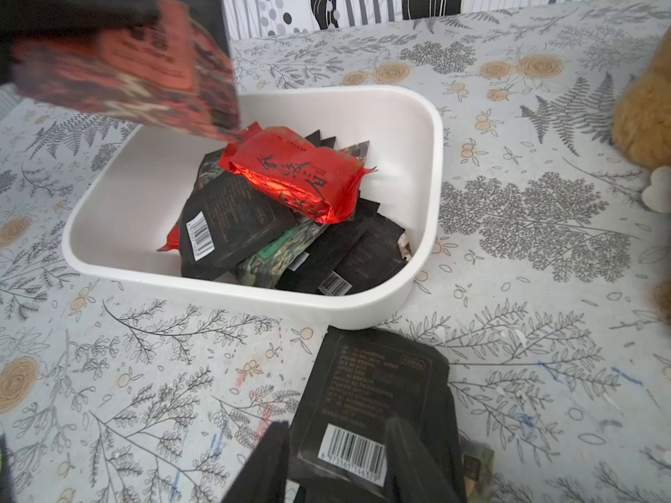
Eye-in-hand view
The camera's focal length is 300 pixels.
end effector move to the red-labelled bag located at (122, 65) (L/R, U/D, F/B): Left: 9.0 cm, up: 10.2 cm, forward: 8.1 cm
the barcode bag located at (371, 387) horizontal side vs hand: Right
the barcode bag located at (371, 387) distance from lens: 17.1 cm
